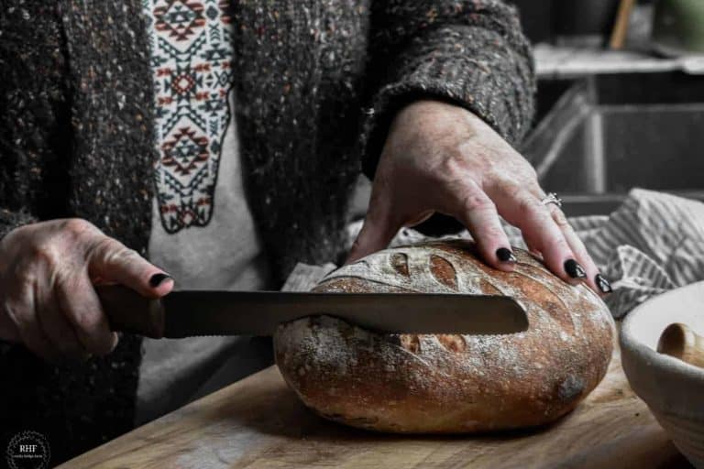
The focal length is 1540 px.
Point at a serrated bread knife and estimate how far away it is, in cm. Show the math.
Location: (308, 304)
Opposite edges: (106, 311), (524, 311)
Size in pixels = 524 - 106 = 418 px
Real size ≈ 26.9 cm
Distance = focal length × real size / size in pixels = 1540 × 26.9 / 418 = 99.1 cm
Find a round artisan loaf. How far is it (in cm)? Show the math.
Location: (450, 361)
Opposite edges: (277, 358), (612, 339)
Size in pixels = √((612 - 277)² + (358 - 339)²) = 336 px
Real size ≈ 21.3 cm
Distance = focal length × real size / size in pixels = 1540 × 21.3 / 336 = 97.6 cm
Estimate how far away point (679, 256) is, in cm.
117.2
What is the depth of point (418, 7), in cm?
126.3
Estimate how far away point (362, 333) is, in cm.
97.7
